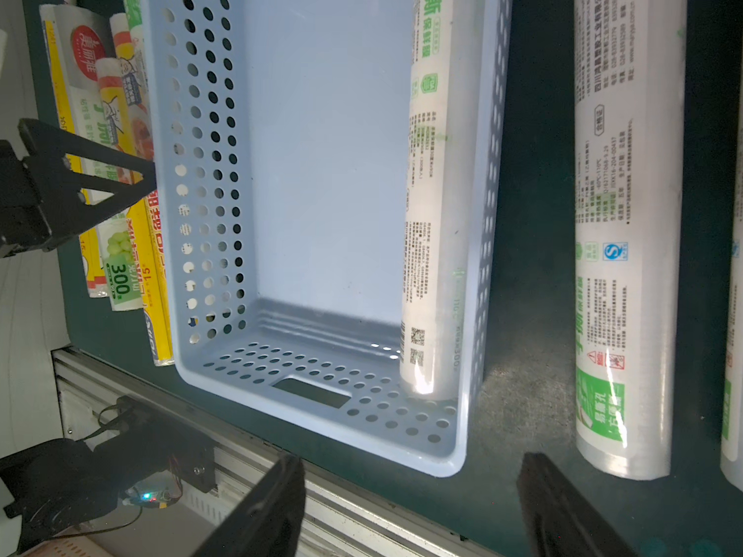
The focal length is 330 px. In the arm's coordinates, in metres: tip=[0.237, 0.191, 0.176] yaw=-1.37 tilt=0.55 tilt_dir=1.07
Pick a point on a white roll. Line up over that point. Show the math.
White roll: at (630, 35)
Spot straight below the gripper: (509, 337)
Offset right in the image ≈ 0.056 m
Offset up in the image ≈ 0.153 m
Image right, in the arm's axes = (cos(yaw), sin(yaw)) = (cos(-1.37), sin(-1.37)) = (0.199, -0.980)
Image up, in the arm's axes = (-sin(yaw), cos(yaw)) = (0.980, 0.199)
Move = offset right × image right + offset up × image up = 0.056 × (0.199, -0.980) + 0.153 × (0.980, 0.199) = (0.161, -0.024) m
Target = tip + move = (0.237, 0.191) + (0.161, -0.024) = (0.398, 0.167) m
Distance to move = √(0.161² + (-0.024)²) = 0.163 m
Lined up before the move (within 0.02 m)? 0.163 ≥ 0.02, so no
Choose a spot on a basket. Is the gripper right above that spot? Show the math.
Basket: at (278, 83)
Spot straight below the gripper: (509, 337)
Offset right in the image ≈ -0.200 m
Offset up in the image ≈ 0.195 m
Image right, in the arm's axes = (cos(yaw), sin(yaw)) = (cos(-1.37), sin(-1.37)) = (0.199, -0.980)
Image up, in the arm's axes = (-sin(yaw), cos(yaw)) = (0.980, 0.199)
Move = offset right × image right + offset up × image up = -0.200 × (0.199, -0.980) + 0.195 × (0.980, 0.199) = (0.151, 0.235) m
Target = tip + move = (0.237, 0.191) + (0.151, 0.235) = (0.388, 0.426) m
Distance to move = √(0.151² + 0.235²) = 0.279 m
Lined up (within 0.02 m)? 0.279 ≥ 0.02, so no
